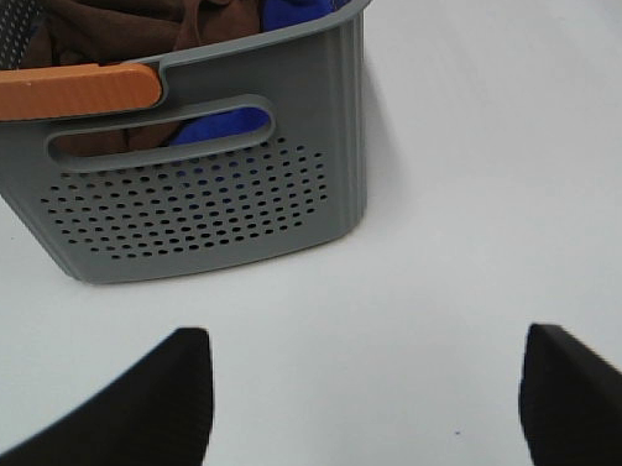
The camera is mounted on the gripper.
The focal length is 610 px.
Question: To the gripper's fingertips, which is closer: the basket located at (218, 186) or the towel located at (121, 1)?
[A] the basket
[B] the towel
Answer: A

Question: i'm wondering: would 10 inches forward take the fingertips past the orange handle located at (59, 92)?
[A] Yes
[B] No
Answer: A

Question: Is the orange handle located at (59, 92) found to the left or right of the basket located at (218, 186) in this wrist-cam image?
[A] left
[B] right
Answer: A

Question: In the camera frame, which vertical direction should the end effector take to move toward the orange handle located at (59, 92): up or down?
[A] down
[B] up
Answer: B

